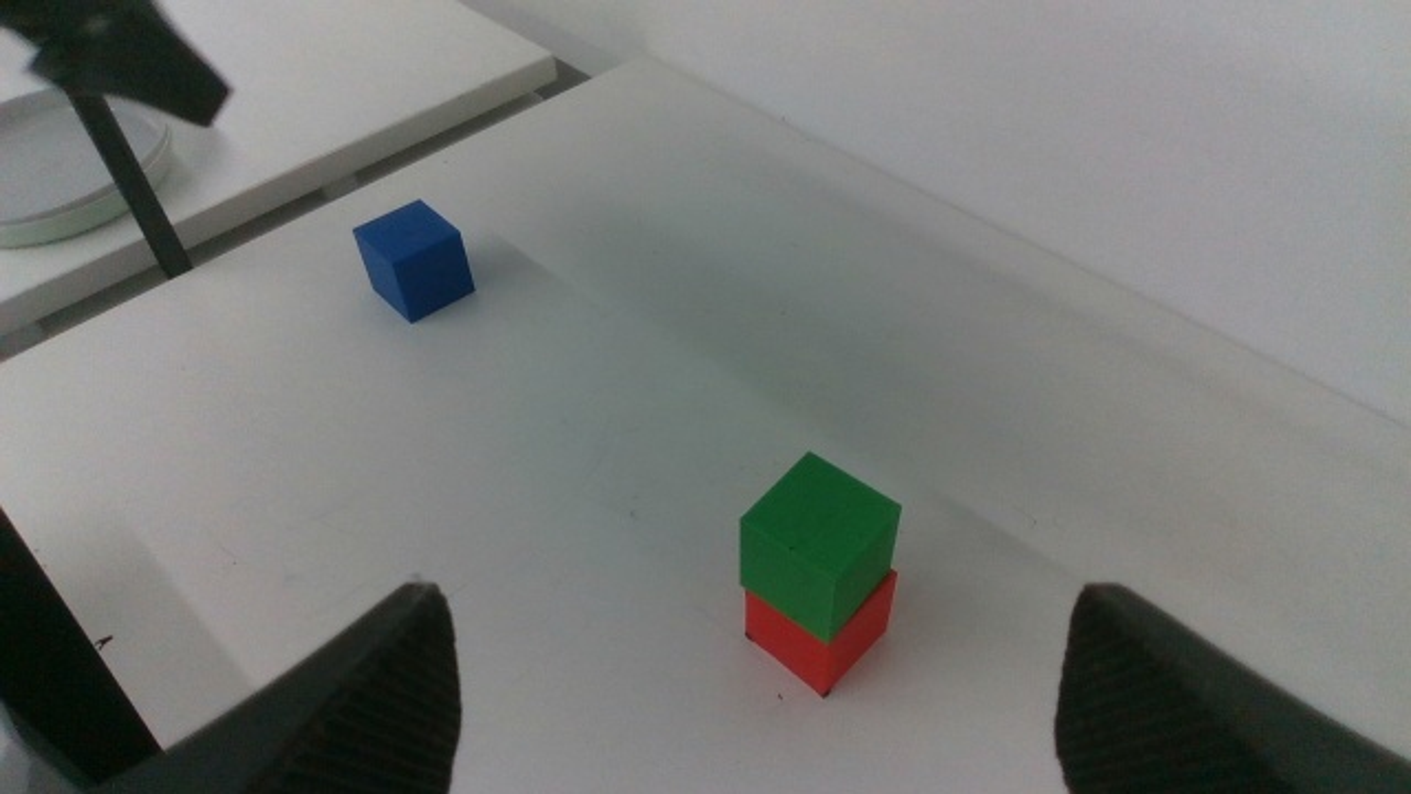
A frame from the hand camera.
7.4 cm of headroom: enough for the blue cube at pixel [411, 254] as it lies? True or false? True
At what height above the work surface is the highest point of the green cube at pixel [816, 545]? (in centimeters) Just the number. 10.6
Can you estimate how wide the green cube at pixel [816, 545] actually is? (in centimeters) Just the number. 6.3
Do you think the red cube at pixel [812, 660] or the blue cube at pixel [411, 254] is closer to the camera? red cube
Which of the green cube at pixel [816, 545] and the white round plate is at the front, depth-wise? green cube
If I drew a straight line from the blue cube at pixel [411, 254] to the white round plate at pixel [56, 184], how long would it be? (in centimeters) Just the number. 34.2
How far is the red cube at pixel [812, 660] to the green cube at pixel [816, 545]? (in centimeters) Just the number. 7.7
